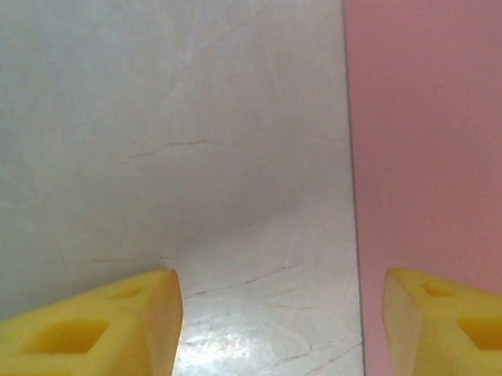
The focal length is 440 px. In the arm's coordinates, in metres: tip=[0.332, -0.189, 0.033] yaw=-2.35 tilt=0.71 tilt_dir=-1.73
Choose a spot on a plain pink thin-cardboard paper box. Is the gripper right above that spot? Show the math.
Plain pink thin-cardboard paper box: at (493, 69)
Where the gripper would land: (246, 271)
Gap right in the image ≈ 0.030 m
Gap up in the image ≈ 0.046 m
Image right, in the arm's axes = (cos(yaw), sin(yaw)) = (cos(-2.35), sin(-2.35)) = (-0.703, -0.711)
Image up, in the arm's axes = (-sin(yaw), cos(yaw)) = (0.711, -0.703)
Move = gap right * image right + gap up * image up = 0.030 * (-0.703, -0.711) + 0.046 * (0.711, -0.703) = (0.012, -0.054) m
New position = tip + move = (0.332, -0.189) + (0.012, -0.054) = (0.344, -0.243) m
Distance to move = sqrt(0.012^2 + (-0.054)^2) = 0.055 m
Lined up (within 0.02 m)? 0.055 >= 0.02, so no
